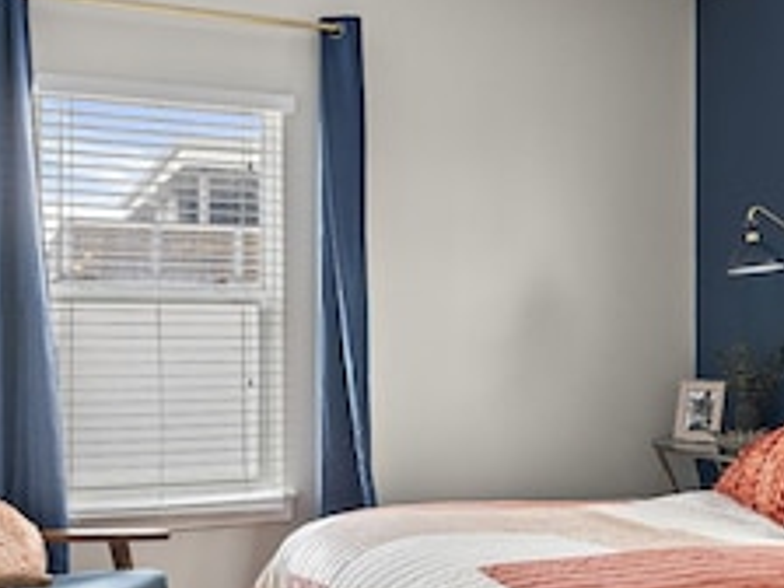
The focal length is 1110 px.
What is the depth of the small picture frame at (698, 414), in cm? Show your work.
Opposite edges: (698, 378), (698, 443)
Real size ≈ 27.3 cm
Size in pixels = 443 - 378 = 65 px
Distance = focal length * real size / size in pixels = 1110 * 27.3 / 65 = 466.2 cm
